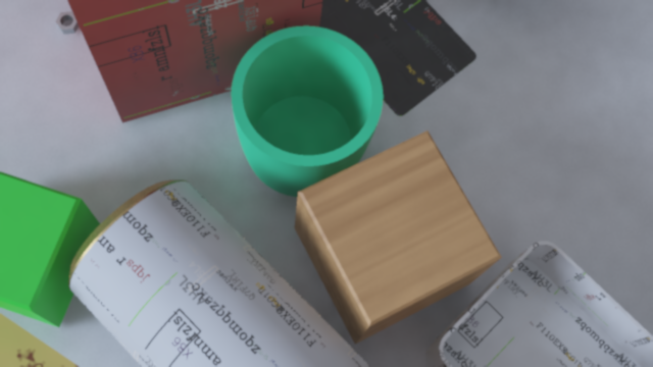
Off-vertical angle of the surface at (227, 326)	89 degrees
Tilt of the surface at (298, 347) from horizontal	27 degrees
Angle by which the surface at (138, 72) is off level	90 degrees
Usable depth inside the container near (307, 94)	2 inches
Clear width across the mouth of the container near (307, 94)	2 inches
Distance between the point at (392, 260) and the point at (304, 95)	5 inches
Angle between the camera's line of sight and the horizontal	72 degrees
